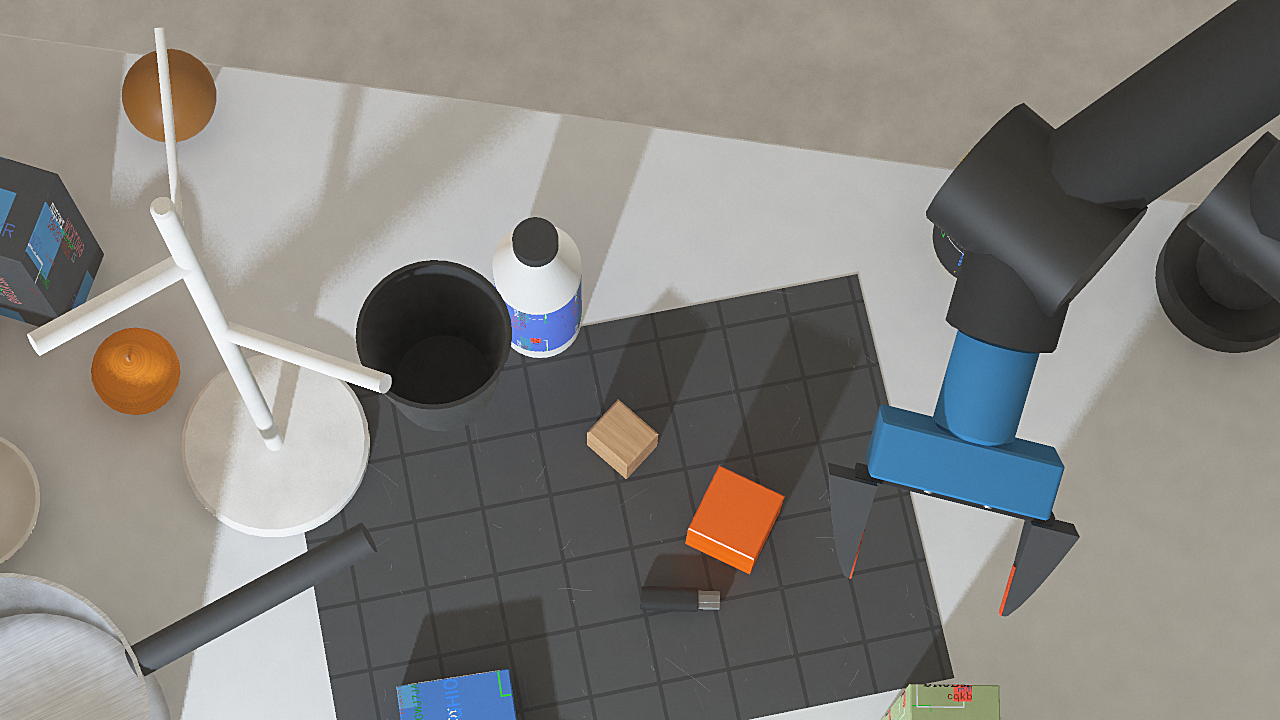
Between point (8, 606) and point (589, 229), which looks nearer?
point (8, 606)

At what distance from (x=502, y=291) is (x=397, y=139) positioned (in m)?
0.21

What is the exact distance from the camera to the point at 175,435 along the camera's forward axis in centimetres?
177.6

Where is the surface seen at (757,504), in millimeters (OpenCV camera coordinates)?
(80, 98, 1719)

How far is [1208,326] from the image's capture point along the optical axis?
1.78 metres

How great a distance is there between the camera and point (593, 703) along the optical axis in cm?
172.9

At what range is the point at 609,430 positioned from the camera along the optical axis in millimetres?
1744

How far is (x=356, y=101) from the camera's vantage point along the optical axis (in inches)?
72.77

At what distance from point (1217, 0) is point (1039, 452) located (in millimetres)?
1366

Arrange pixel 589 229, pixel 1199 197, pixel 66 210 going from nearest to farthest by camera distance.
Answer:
pixel 66 210 < pixel 589 229 < pixel 1199 197

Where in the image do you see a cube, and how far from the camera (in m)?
[734,519], 1.716 m

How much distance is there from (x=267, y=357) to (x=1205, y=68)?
0.74m

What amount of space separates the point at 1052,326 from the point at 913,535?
422 mm

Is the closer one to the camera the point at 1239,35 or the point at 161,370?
the point at 1239,35

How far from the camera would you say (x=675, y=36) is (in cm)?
262.0

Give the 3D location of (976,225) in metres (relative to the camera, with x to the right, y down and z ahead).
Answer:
(0.179, -0.072, 1.352)

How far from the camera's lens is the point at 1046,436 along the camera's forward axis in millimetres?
1788

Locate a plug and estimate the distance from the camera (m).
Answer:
(678,599), 1.736 m

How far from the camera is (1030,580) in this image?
1.42 metres
